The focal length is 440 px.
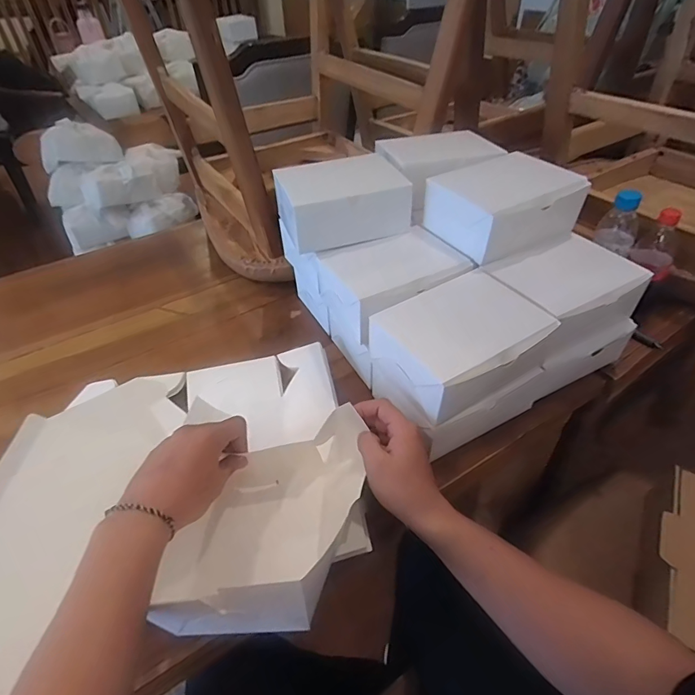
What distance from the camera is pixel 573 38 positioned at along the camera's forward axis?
2.184ft

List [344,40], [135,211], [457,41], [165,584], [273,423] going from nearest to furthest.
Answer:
[165,584] < [273,423] < [457,41] < [344,40] < [135,211]

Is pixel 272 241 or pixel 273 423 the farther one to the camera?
pixel 272 241

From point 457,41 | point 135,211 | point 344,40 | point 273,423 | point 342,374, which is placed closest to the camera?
point 273,423

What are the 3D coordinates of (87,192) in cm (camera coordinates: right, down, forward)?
(-71.5, -42.6, 120.8)

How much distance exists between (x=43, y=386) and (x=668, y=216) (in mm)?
902

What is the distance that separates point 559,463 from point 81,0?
214.6cm

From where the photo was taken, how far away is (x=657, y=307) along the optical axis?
673mm

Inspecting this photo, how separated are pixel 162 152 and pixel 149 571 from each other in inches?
53.86

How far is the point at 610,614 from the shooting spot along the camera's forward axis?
35.7cm

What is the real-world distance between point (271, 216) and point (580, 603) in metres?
0.60

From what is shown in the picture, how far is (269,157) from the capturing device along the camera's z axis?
3.165 ft

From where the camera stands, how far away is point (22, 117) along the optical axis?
6.889 ft

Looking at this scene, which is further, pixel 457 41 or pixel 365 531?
pixel 457 41

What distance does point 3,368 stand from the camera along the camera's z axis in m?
0.64

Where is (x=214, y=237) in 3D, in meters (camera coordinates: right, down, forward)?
(-0.249, -0.205, 0.819)

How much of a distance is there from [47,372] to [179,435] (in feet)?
1.21

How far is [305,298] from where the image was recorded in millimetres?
720

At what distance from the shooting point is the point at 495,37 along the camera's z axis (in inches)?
49.96

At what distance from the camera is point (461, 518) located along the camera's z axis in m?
0.40

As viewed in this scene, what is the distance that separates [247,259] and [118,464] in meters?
0.43

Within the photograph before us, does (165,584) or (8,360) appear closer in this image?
(165,584)

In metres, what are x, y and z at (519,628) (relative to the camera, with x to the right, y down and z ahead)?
(0.148, 0.241, 0.377)
